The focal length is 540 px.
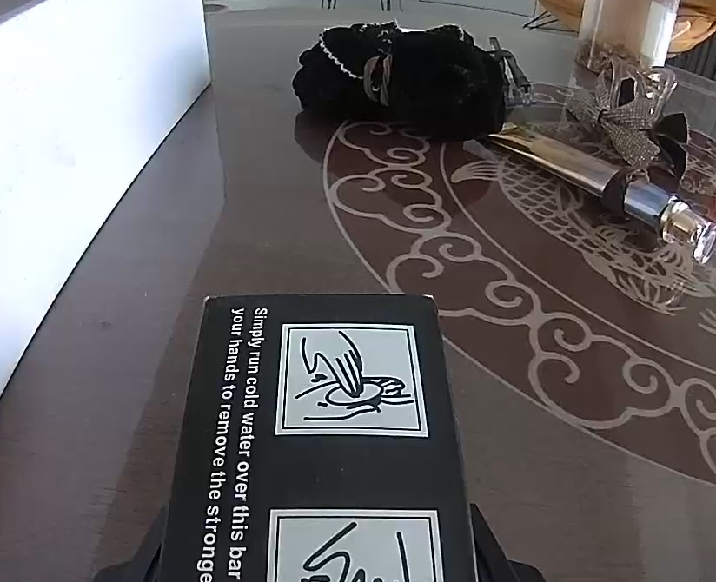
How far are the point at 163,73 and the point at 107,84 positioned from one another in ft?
0.20

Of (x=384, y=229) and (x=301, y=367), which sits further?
(x=384, y=229)

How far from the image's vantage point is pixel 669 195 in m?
0.21

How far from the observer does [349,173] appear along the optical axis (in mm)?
239

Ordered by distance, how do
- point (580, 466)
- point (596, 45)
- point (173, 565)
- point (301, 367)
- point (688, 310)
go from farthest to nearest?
point (596, 45) → point (688, 310) → point (580, 466) → point (301, 367) → point (173, 565)

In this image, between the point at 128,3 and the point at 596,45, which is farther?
the point at 596,45

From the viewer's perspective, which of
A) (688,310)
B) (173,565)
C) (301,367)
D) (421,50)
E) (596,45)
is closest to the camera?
(173,565)

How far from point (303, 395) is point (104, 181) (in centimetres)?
15.2

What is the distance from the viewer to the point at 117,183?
0.21m

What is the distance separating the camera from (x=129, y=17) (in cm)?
20.2

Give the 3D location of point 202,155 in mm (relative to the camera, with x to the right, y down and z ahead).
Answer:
(-75, -69, 251)

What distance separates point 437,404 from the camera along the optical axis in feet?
0.34

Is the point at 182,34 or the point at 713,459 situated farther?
the point at 182,34

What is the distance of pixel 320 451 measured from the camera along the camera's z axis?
0.10 meters

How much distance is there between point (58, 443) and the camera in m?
0.13

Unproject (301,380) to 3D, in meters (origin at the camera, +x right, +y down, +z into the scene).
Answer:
(-0.011, 0.018, 0.107)

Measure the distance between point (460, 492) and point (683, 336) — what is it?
0.449 feet

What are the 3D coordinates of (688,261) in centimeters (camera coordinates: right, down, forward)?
(15.1, -1.9, 21.1)

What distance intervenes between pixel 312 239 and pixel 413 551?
0.14 meters

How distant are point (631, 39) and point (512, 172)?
26.5 centimetres

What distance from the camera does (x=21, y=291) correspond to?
149mm

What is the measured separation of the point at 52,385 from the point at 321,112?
198 mm

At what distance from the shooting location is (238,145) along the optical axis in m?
0.26
